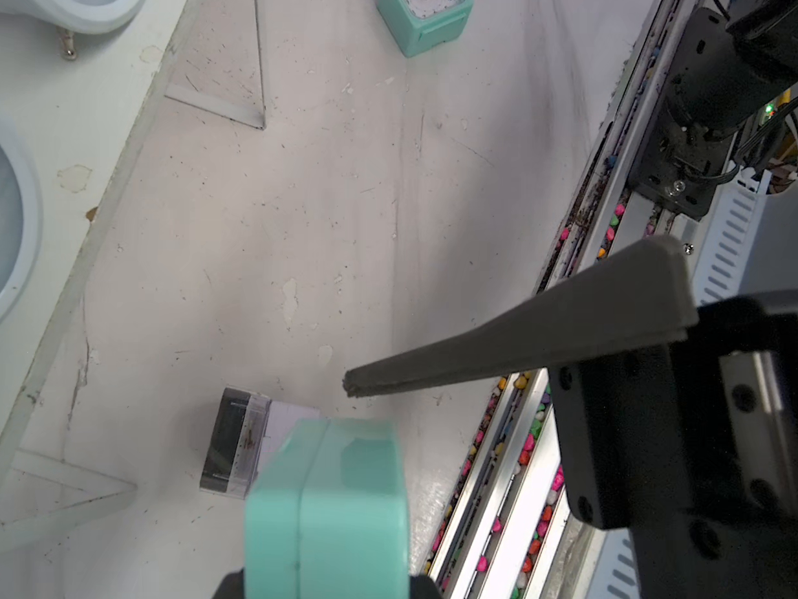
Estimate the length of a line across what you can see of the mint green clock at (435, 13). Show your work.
Actual size ≈ 7.4 cm
Endpoints: (381, 13), (469, 13)
Apparent size = 469 - 381 = 88 px
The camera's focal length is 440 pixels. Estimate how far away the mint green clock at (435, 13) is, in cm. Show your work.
Distance = focal length × actual size / apparent size = 440 × 7.4 / 88 = 37.0 cm
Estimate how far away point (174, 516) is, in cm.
29.8
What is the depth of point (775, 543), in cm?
8.9
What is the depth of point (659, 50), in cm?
41.7
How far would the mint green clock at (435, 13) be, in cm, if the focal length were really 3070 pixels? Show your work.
Distance = focal length × actual size / apparent size = 3070 × 7.4 / 88 = 258.2 cm
